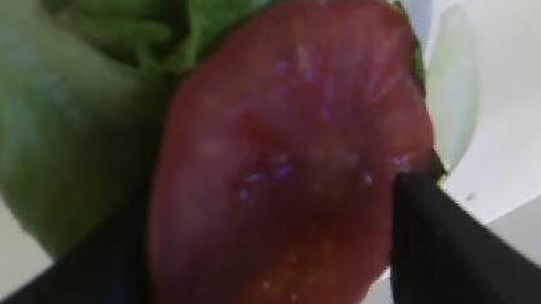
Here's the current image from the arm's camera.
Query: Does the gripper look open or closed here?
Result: The gripper looks open, with its dark fingers apart on either side of the view.
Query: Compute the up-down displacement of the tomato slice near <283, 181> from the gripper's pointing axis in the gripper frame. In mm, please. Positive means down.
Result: -17
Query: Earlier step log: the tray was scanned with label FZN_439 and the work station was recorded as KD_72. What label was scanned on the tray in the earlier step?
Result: FZN_439
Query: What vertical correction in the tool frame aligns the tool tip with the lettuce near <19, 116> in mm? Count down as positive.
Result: -27
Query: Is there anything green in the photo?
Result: Yes, there is something green in the photo.
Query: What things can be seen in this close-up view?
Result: A red slice, green leaves, a pale green piece, dark gripper parts
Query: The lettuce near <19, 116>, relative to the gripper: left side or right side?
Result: left
